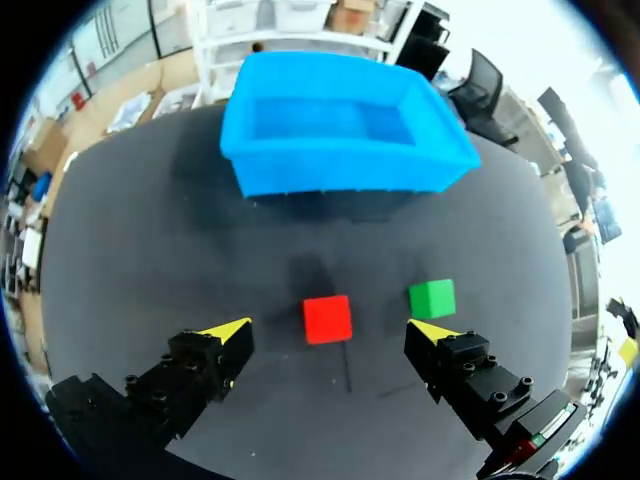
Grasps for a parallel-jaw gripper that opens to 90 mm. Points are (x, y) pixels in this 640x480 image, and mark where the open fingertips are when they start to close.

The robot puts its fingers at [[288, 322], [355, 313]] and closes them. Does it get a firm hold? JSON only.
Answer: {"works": true}

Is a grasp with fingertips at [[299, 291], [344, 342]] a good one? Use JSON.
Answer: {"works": true}

